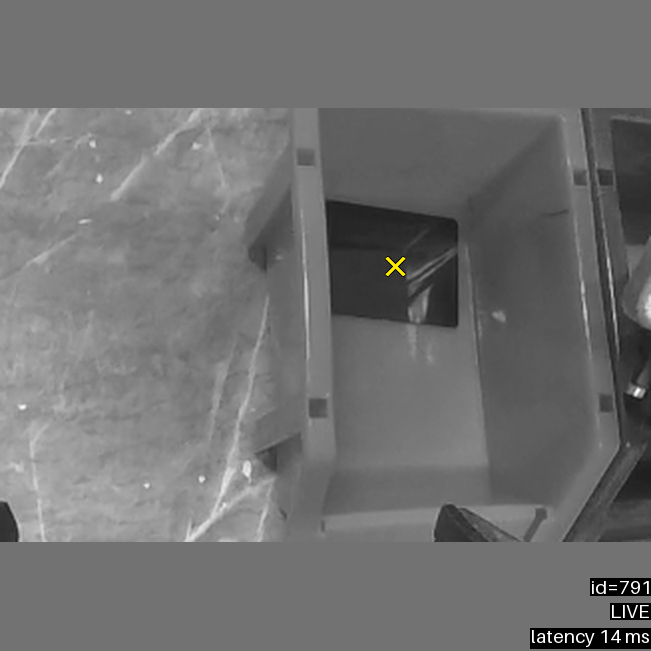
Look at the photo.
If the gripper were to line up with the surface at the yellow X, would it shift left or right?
right
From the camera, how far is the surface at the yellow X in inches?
14.2 in
